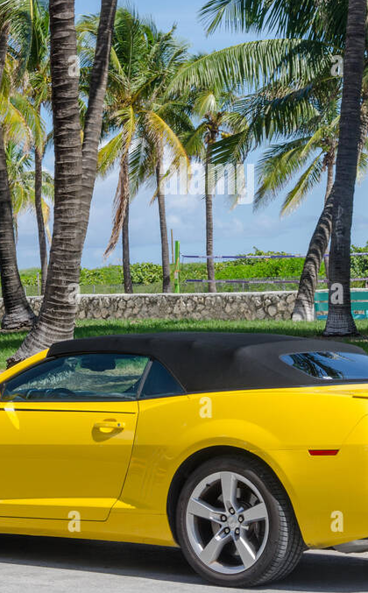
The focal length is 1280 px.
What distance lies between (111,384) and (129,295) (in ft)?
84.3

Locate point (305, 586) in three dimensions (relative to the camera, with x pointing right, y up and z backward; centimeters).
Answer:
(71, -169, -759)

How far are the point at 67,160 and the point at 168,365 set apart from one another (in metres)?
7.73

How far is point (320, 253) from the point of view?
26.8m

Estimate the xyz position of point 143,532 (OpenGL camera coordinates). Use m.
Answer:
(-0.24, -1.38, -7.62)

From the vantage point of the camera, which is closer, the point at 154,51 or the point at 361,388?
the point at 361,388

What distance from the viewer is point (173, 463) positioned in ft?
24.5

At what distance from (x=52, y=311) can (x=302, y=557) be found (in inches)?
302

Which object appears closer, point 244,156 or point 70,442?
point 70,442

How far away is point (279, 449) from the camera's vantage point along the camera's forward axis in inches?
281

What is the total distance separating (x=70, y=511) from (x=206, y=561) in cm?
93

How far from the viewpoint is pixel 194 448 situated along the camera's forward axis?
741 cm

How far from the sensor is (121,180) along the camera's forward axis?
138 ft

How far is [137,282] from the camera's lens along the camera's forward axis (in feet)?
176

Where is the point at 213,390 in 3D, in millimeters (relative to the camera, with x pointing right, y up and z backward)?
(173, -549, -7578)

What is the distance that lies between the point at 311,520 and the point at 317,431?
19.1 inches

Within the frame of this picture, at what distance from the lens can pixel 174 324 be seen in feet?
78.9

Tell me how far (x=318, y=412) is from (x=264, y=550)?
83 centimetres

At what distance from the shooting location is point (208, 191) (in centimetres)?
4632

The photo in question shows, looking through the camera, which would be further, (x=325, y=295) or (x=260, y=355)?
(x=325, y=295)

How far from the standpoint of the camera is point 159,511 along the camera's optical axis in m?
7.53

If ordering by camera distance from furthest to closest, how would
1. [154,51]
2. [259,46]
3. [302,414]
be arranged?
[154,51], [259,46], [302,414]

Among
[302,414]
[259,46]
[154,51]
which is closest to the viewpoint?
[302,414]
